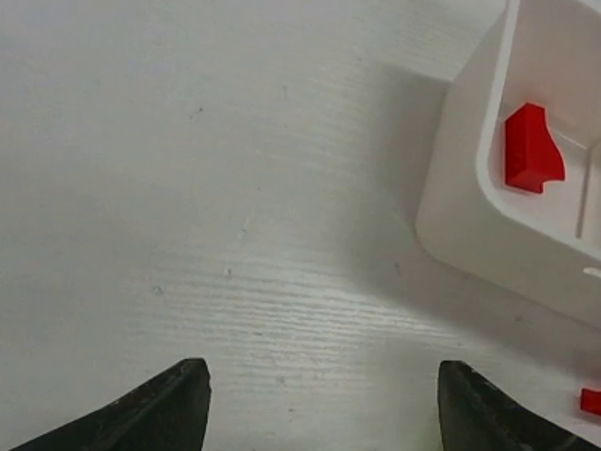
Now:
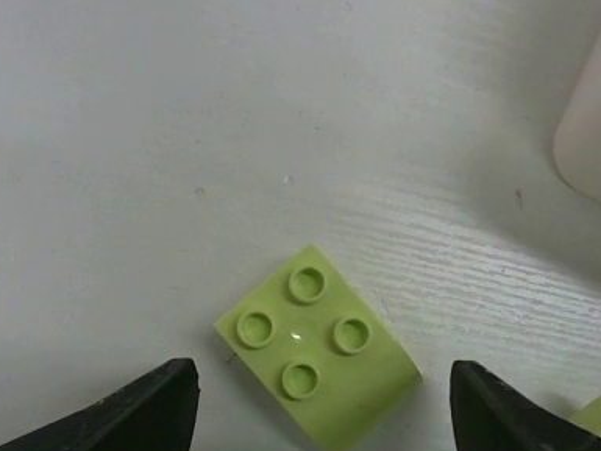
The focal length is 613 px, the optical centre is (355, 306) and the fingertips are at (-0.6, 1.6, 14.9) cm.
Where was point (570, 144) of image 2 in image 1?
[431, 228]
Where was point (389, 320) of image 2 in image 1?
[320, 373]
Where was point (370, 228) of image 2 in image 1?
[295, 303]
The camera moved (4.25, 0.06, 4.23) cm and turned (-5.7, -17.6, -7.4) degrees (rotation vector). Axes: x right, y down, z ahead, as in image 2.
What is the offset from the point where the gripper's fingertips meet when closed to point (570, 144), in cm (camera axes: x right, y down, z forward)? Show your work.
Same point in image 1: (431, 228)
Lens distortion: small
Corrected for the turn = (431, 228) rotated by (5.7, 17.6, 7.4) degrees = (655, 179)
Shift in x = 655 − 570 = 85 px
Pixels from centre = 655 − 355 = 300 px
Depth = (focal length × move right − pixels from centre × move ahead) ÷ shift = (613 × 4.25 − 300 × 4.23) ÷ 85 = (2605.25 − 1269) ÷ 85 = 1336.25 ÷ 85 = 15.7 cm
Right of the camera = (x − centre x) × depth ÷ focal length = (570 − 355) × 15.7 ÷ 613 = 5.5 cm
Down from the camera = (y − centre y) × depth ÷ focal length = (144 − 306) × 15.7 ÷ 613 = -4.1 cm
From the fingertips = (right, down, depth) − fingertips = (5.5, -4.1, 15.7) − (-0.6, 1.6, 14.9) = (6.1, -5.7, 0.8) cm
Would the fingertips close on that exact spot? no
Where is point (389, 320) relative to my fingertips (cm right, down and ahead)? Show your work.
Same point in image 1: (320, 373)
Lens distortion: small
Corrected for the turn = (320, 373) rotated by (5.7, 17.6, 7.4) degrees = (506, 320)
Shift in x = 506 − 389 = 117 px
Pixels from centre = 506 − 355 = 151 px
Depth = (focal length × move right − pixels from centre × move ahead) ÷ shift = (613 × 4.25 − 151 × 4.23) ÷ 117 = (2605.25 − 638.73) ÷ 117 = 1966.52 ÷ 117 = 16.8 cm
Right of the camera = (x − centre x) × depth ÷ focal length = (389 − 355) × 16.8 ÷ 613 = 0.9 cm
Down from the camera = (y − centre y) × depth ÷ focal length = (320 − 306) × 16.8 ÷ 613 = 0.4 cm
From the fingertips = (right, down, depth) − fingertips = (0.9, 0.4, 16.8) − (-0.6, 1.6, 14.9) = (1.5, -1.2, 1.9) cm
Would the fingertips close on that exact spot? no
